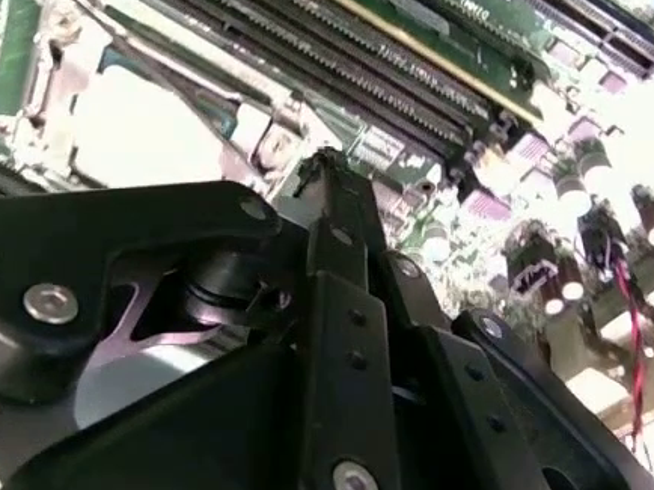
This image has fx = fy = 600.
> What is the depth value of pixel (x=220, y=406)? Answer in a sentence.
The depth is 0.076 metres.
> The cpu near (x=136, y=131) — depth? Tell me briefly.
Roughly 0.177 metres.
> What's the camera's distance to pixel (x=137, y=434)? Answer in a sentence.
Its depth is about 0.066 metres.
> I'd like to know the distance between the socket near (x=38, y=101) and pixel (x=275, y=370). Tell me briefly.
About 0.138 metres.
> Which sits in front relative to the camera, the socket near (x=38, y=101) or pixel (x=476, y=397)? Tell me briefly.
Should be pixel (x=476, y=397).
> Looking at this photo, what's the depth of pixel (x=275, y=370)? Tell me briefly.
0.086 metres from the camera.
